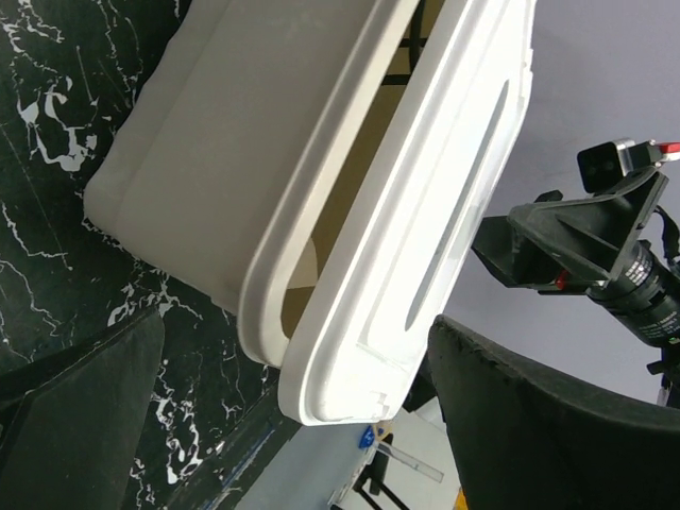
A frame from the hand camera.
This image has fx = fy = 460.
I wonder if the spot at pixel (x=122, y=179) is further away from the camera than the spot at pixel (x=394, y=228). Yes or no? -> yes
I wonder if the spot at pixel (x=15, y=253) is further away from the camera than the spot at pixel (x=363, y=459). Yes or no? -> no
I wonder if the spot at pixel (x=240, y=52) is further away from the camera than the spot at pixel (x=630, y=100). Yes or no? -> no
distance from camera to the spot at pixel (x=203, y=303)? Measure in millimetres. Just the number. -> 354
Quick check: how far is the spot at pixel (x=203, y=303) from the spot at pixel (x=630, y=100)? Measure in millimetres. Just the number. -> 560
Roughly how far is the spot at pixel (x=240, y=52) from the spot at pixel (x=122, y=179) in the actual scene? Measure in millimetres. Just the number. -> 82
